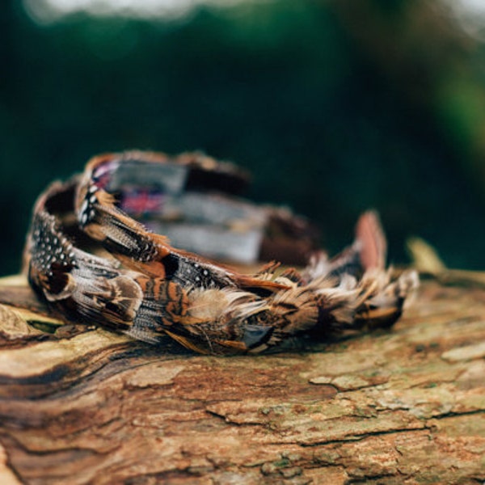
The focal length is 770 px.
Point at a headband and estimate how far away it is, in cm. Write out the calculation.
Pixel: (189, 284)
Edges: (31, 229), (399, 309)
Apparent size = √((399 - 31)² + (309 - 229)²) = 377 px
Actual size ≈ 17.0 cm
Depth = focal length · actual size / apparent size = 770 · 17.0 / 377 = 34.7 cm
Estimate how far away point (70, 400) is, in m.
0.305
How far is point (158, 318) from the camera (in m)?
0.328
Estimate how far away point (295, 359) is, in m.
0.358
